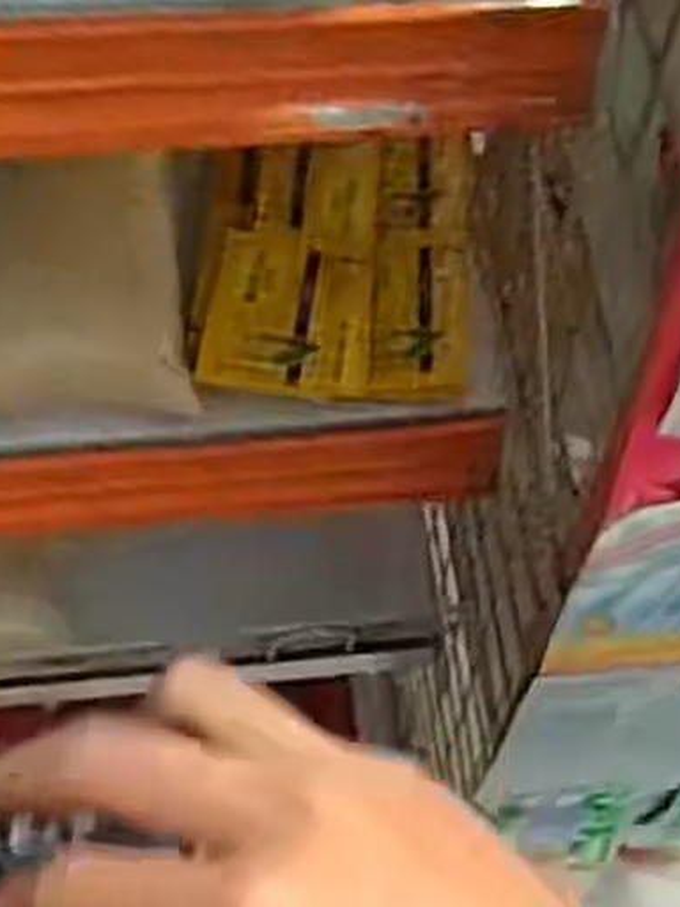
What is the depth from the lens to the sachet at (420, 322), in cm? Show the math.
Edges: (423, 245), (419, 400)
Actual span parallel to the image plane ≈ 6.2 cm
Span in pixels = √((423 - 419)² + (400 - 245)²) = 155 px
Focal length ≈ 1310 px
Distance from the camera = focal length × actual span / span in pixels = 1310 × 6.2 / 155 = 52.4 cm
